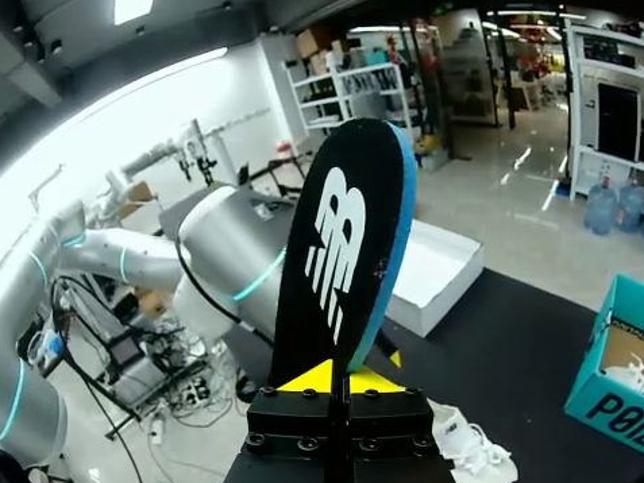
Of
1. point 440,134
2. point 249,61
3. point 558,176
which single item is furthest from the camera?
point 249,61

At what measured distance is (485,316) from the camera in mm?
602

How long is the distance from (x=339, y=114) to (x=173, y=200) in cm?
312.9

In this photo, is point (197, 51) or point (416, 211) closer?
point (416, 211)

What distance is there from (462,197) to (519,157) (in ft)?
4.943

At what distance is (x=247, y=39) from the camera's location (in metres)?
4.026

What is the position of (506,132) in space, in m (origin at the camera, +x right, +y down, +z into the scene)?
(3.218, -2.002, 4.039)

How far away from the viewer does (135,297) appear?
6.655 ft

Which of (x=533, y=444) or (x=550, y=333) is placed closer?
(x=533, y=444)

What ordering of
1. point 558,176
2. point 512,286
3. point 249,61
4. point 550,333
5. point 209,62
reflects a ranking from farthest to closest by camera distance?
point 249,61, point 209,62, point 558,176, point 512,286, point 550,333

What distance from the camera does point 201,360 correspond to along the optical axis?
5.598ft

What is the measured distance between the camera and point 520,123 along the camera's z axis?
14.298 ft

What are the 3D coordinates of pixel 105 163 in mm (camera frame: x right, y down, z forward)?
(-3368, -1256, 3393)

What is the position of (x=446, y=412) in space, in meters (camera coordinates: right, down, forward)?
(0.206, 0.286, 0.385)

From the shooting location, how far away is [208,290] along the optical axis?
0.339 meters

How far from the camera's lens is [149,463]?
1103 mm

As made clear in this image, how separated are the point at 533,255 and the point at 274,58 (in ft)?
16.585

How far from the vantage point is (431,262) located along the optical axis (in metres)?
0.821

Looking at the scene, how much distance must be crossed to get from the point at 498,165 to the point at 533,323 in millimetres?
3281

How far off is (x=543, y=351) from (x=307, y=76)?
5.604 metres

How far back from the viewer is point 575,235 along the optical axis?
5.401ft

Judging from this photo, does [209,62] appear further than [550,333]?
Yes

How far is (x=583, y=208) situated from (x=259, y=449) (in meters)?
3.098
